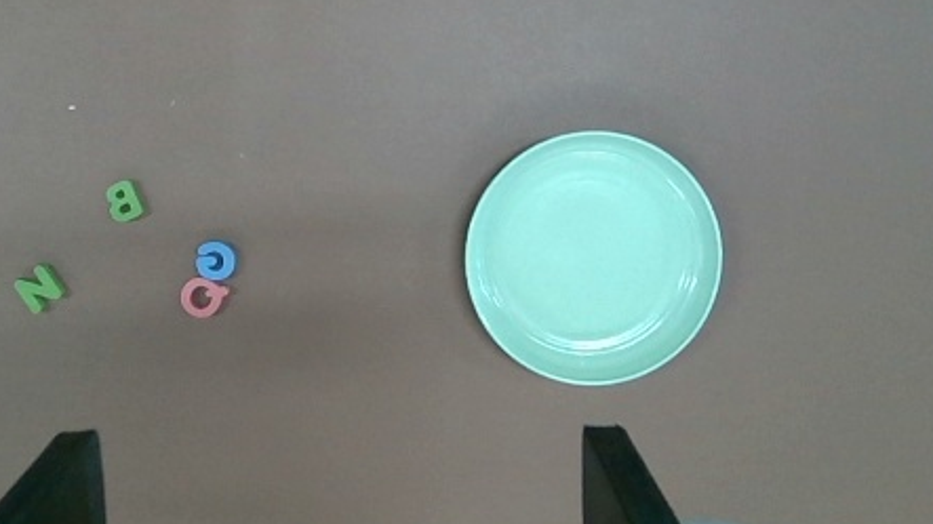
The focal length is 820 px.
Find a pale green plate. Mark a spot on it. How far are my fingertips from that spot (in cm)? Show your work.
Where the fingertips would meet: at (342, 442), depth ≈ 16.4 cm
Pale green plate: at (592, 257), depth ≈ 64.7 cm
Ahead = object depth - fingertip depth = 64.7 - 16.4 = 48.3 cm
Right of the fingertips ≈ 16.7 cm
Down from the fingertips ≈ 2.9 cm
Distance = √(ahead² + right² + down²) = √(48.3² + 16.7² + 2.9²) = 51.2 cm
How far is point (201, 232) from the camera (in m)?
0.66
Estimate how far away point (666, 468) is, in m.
0.66
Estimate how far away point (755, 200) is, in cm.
64.7
